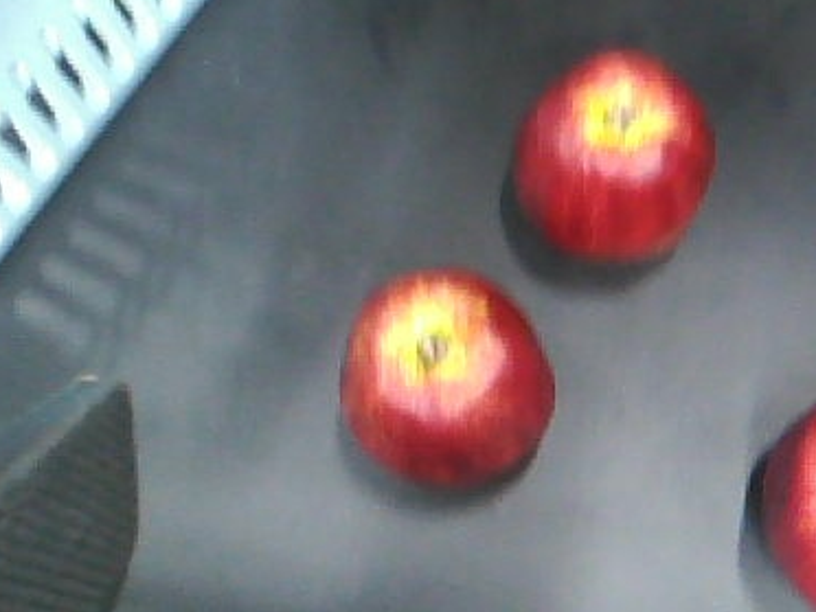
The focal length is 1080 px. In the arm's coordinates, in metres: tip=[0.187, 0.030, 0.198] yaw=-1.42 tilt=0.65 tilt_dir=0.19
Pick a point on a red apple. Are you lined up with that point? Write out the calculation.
Red apple: at (446, 376)
Where the gripper would land if it went straight down: (544, 488)
Gap right in the image ≈ -0.030 m
Gap up in the image ≈ 0.033 m
Image right, in the arm's axes = (cos(yaw), sin(yaw)) = (cos(-1.42), sin(-1.42)) = (0.150, -0.989)
Image up, in the arm's axes = (-sin(yaw), cos(yaw)) = (0.989, 0.150)
Move = gap right * image right + gap up * image up = -0.030 * (0.150, -0.989) + 0.033 * (0.989, 0.150) = (0.028, 0.035) m
New position = tip + move = (0.187, 0.030) + (0.028, 0.035) = (0.215, 0.065) m
Distance to move = sqrt(0.028^2 + 0.035^2) = 0.045 m
Lined up (within 0.02 m)? 0.045 >= 0.02, so no
